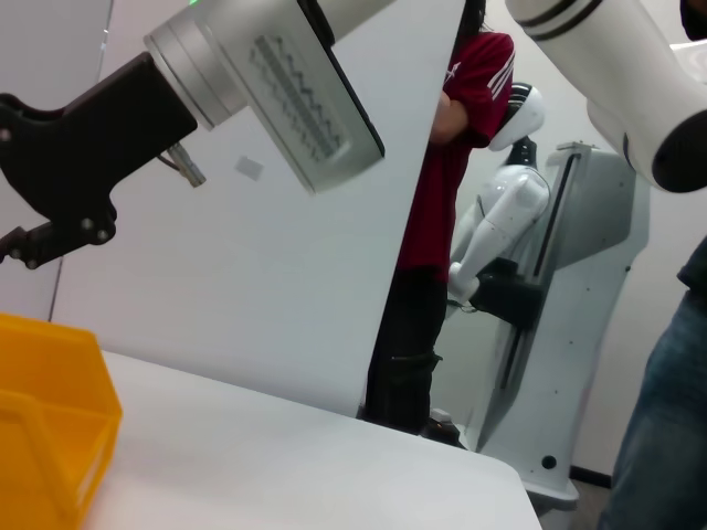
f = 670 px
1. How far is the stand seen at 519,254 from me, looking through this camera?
2.030 meters
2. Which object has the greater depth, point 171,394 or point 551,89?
point 551,89
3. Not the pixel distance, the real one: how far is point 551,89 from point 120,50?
2.204 meters
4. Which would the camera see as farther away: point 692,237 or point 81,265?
point 692,237
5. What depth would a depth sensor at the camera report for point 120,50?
0.805 meters
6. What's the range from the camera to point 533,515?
0.687 meters
